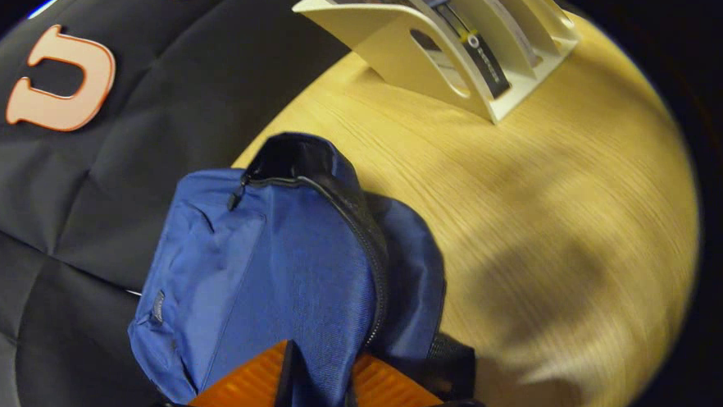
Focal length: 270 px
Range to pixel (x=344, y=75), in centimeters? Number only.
47.5
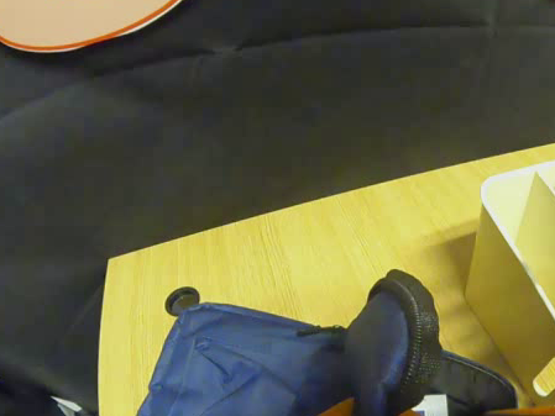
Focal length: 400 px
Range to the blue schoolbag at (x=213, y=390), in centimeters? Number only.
35.8
